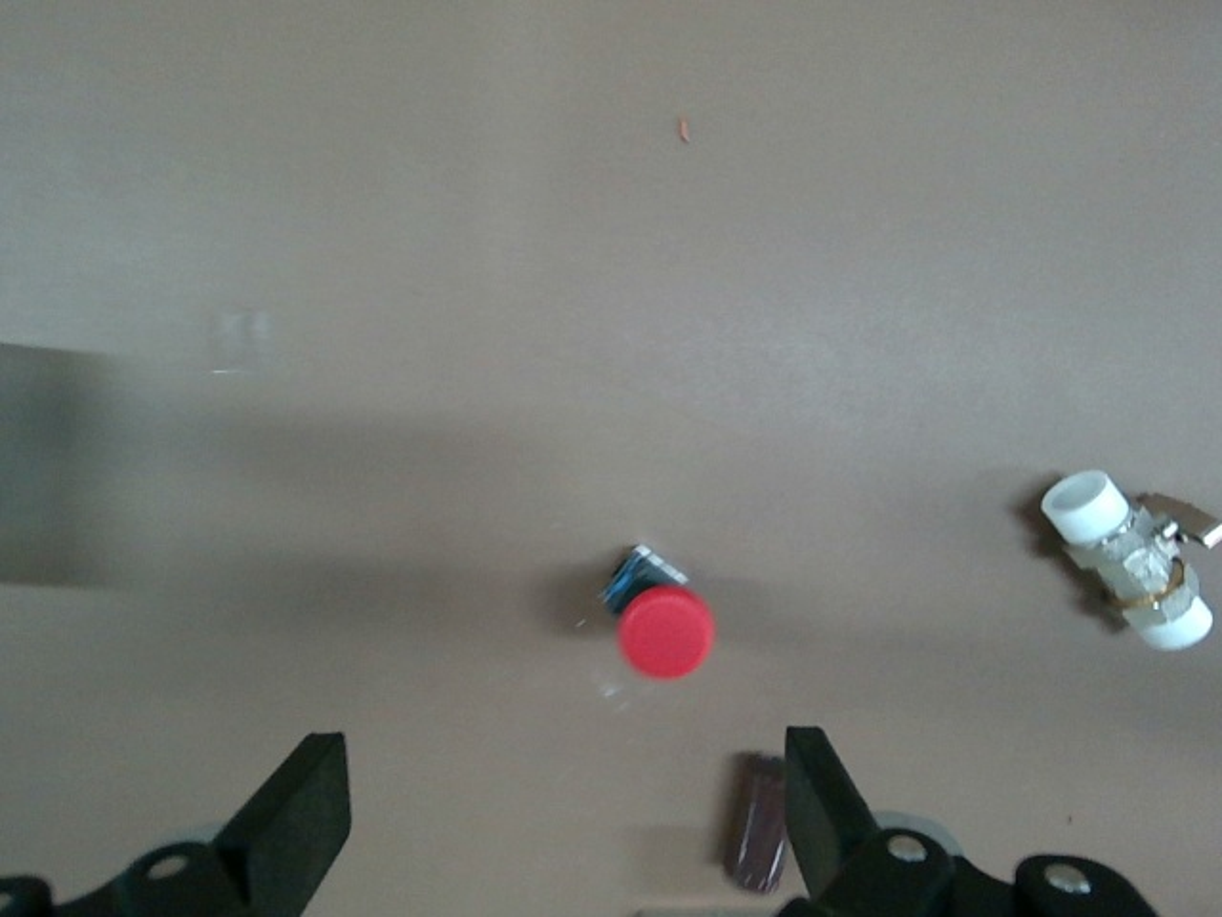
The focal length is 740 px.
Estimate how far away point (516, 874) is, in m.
0.395
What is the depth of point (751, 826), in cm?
38.8
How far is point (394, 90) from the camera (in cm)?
33.9
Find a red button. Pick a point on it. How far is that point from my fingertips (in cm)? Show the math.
Where the fingertips would meet: at (570, 746), depth ≈ 16.4 cm
Red button: at (669, 629), depth ≈ 31.5 cm
Ahead = object depth - fingertip depth = 31.5 - 16.4 = 15.1 cm
Right of the fingertips ≈ 3.3 cm
Down from the fingertips ≈ 0.7 cm
Distance = √(ahead² + right² + down²) = √(15.1² + 3.3² + 0.7²) = 15.5 cm
